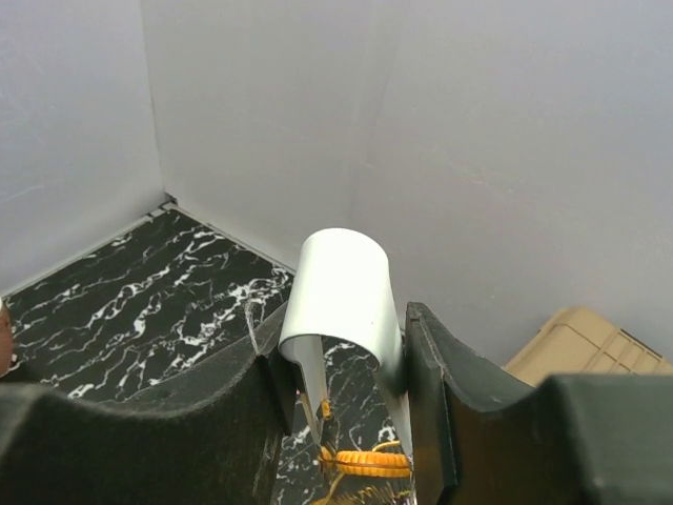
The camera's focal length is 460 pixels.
Question: Any idea how far the surface at (517, 31) is from the surface at (250, 231)? No need to be exact.
Answer: 56 cm

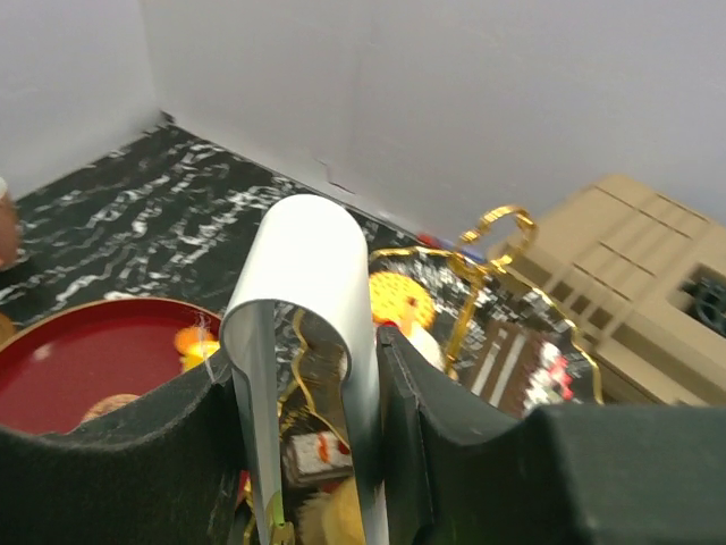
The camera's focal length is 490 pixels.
Question: Any idea how far the surface at (323, 519) is from the surface at (722, 24)? No need to be exact.
Answer: 56 cm

